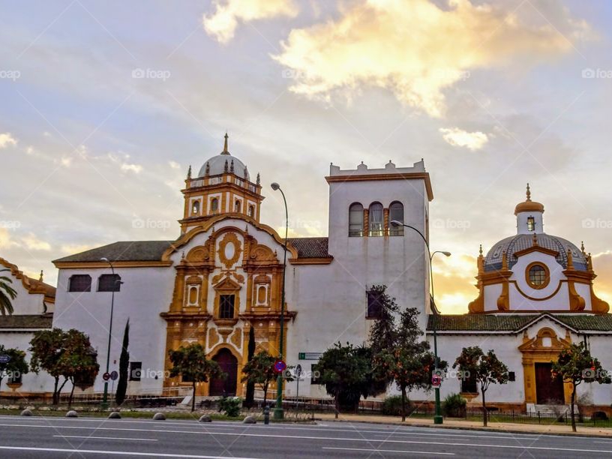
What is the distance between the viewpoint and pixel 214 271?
4819 cm

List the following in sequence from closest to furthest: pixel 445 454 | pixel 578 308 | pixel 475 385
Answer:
pixel 445 454 < pixel 475 385 < pixel 578 308

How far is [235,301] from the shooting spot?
47.2 meters

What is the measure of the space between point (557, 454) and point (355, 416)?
18.8 metres

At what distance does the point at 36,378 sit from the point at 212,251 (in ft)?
53.0

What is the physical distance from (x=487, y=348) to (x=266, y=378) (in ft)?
51.4

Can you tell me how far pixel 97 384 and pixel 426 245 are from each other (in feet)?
85.0

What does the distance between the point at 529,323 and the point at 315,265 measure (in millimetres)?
15006

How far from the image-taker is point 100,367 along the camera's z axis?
46717 millimetres

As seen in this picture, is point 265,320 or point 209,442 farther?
point 265,320

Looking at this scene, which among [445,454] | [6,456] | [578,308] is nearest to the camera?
[6,456]

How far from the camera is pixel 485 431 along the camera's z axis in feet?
87.0

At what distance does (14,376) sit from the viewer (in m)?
45.7

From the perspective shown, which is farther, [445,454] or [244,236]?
[244,236]

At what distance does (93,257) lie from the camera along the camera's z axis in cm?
4995

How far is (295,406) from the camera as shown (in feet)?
128

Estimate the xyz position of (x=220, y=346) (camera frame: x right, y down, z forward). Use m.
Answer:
(-6.26, 8.49, 46.61)

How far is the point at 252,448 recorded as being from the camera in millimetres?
14704

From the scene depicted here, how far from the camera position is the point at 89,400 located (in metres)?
44.8

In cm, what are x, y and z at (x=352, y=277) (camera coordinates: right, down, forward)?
(333, 345, 4590)

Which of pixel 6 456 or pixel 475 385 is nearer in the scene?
pixel 6 456

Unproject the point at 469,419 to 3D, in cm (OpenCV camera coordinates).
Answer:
(888, 1031, 3513)

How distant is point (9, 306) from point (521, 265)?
39181mm
